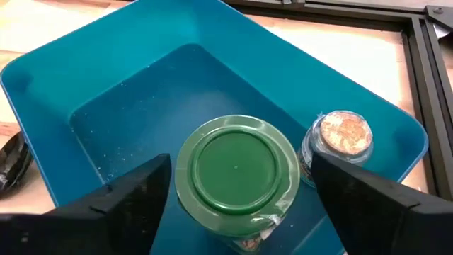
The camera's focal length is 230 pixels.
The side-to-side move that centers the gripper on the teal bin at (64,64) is 16.0 cm left.
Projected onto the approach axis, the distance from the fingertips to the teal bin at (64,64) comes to 12.2 cm.
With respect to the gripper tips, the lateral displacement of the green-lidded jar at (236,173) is 0.7 cm left.
